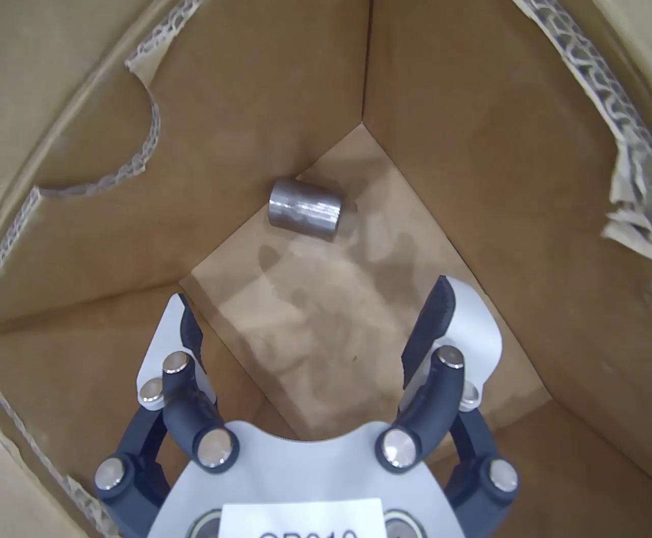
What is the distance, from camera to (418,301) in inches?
8.18

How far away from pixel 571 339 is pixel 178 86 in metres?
0.208

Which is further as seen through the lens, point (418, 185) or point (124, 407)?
point (418, 185)

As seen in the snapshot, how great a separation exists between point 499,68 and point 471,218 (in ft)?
0.294

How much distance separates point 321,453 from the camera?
53 millimetres

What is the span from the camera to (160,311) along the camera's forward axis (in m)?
0.197

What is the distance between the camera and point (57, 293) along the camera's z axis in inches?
4.67

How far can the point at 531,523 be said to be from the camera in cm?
14.3

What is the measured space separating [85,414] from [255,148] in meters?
0.162

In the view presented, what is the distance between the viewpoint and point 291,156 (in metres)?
0.167

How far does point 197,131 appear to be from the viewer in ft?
0.311

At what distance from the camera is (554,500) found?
0.473ft

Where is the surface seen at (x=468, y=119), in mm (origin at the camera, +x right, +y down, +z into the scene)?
(58, -59, 91)

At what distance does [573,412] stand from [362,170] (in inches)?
9.96

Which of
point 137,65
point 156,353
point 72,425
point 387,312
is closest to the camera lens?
point 137,65

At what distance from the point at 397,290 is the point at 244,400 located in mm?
162

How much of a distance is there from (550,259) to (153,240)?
0.204 metres

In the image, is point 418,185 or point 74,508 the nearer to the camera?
point 74,508

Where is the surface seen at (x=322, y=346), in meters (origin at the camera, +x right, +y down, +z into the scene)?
(0.001, 0.069, 0.224)

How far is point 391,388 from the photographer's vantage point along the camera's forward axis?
0.221m

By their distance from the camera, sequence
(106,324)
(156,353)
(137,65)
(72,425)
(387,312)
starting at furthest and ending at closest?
(387,312), (106,324), (72,425), (156,353), (137,65)

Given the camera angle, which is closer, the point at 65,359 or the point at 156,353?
the point at 156,353

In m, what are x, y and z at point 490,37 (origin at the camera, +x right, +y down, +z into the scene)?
(0.047, -0.065, 0.061)
